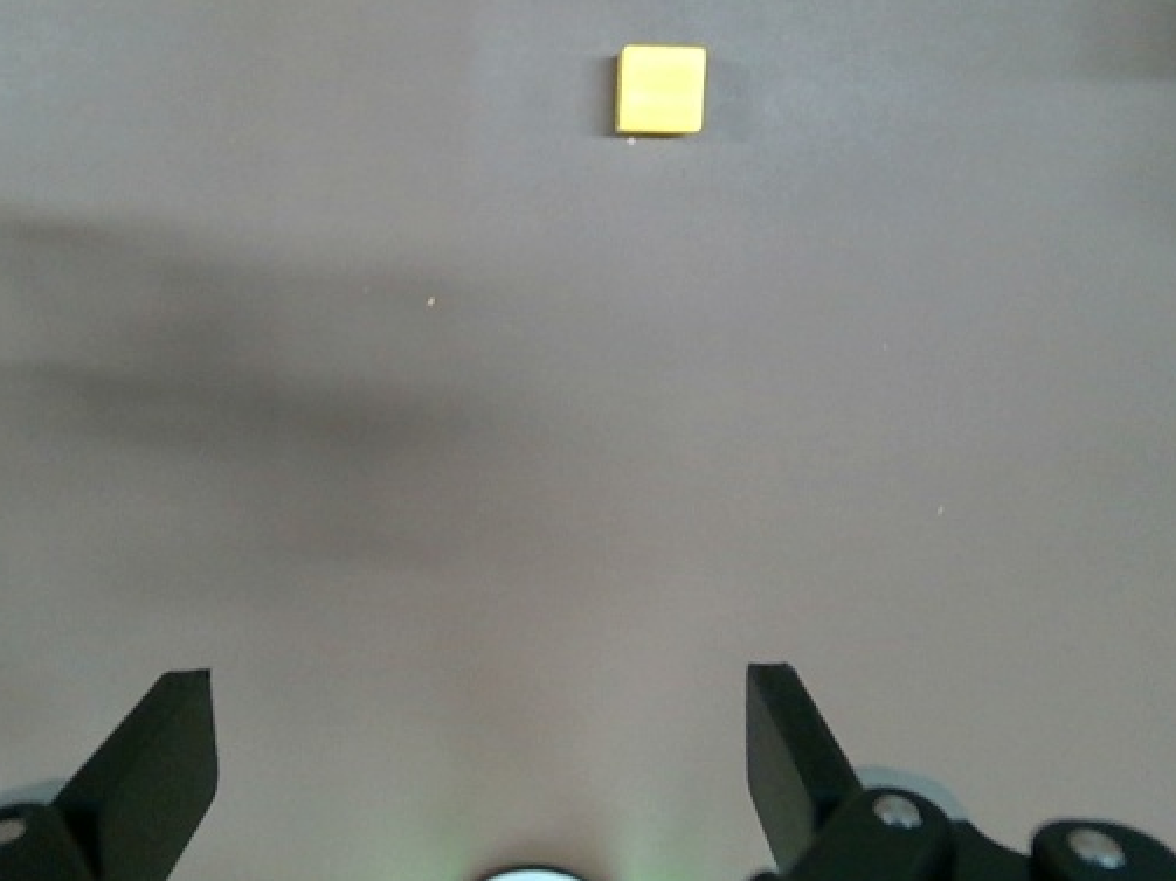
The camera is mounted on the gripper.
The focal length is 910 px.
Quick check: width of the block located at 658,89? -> 56 mm
